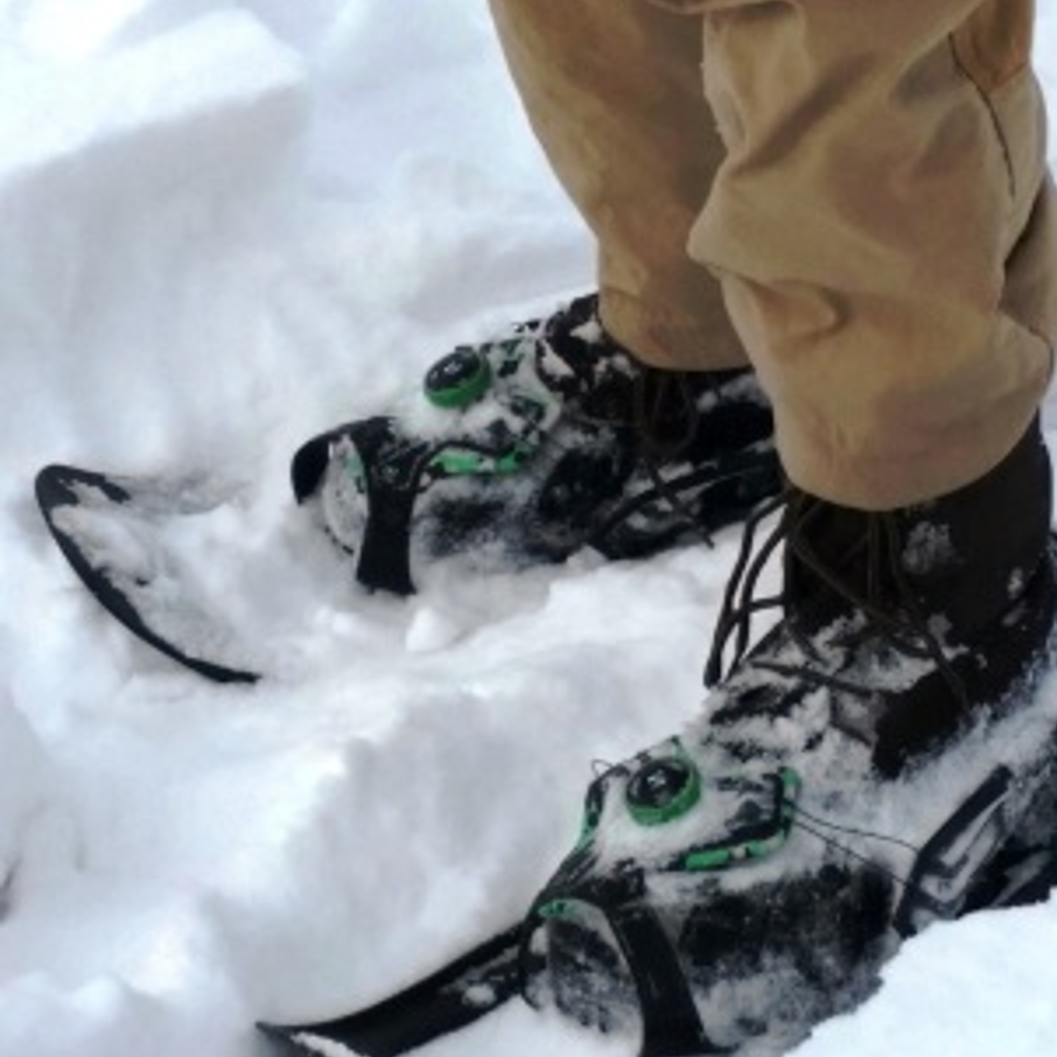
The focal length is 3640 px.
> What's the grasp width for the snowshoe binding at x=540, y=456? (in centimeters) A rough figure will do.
Approximately 12 centimeters
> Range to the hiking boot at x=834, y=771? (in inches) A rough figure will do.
Approximately 59 inches
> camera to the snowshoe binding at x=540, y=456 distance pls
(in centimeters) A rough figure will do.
Approximately 176 centimeters
